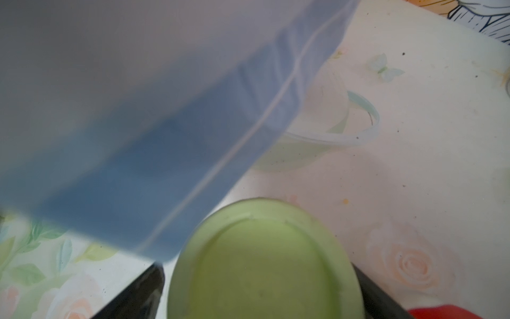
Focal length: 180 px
<question>Is the printed white butterfly on the left or right of the gripper as seen in the photo?
1: right
2: left</question>
<answer>1</answer>
<question>In this wrist-cam shot, should you move up or down to point straight at the printed white butterfly?
1: up
2: down</question>
<answer>1</answer>
<question>Would moving the gripper 340mm in its pointing direction leave it still before the printed white butterfly?
1: Yes
2: No</question>
<answer>2</answer>
